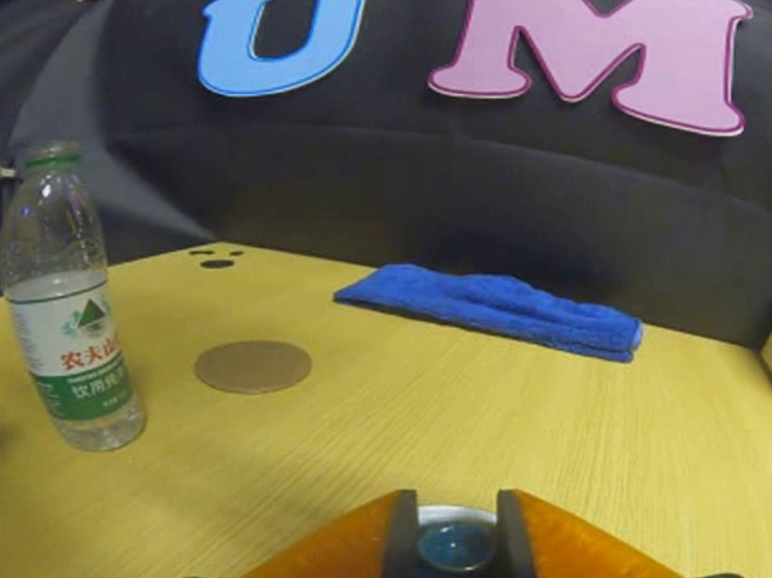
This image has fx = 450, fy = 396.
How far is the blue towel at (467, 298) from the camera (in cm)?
62.4
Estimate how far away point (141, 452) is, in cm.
24.7
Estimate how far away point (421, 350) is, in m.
0.47
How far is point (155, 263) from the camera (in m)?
0.64
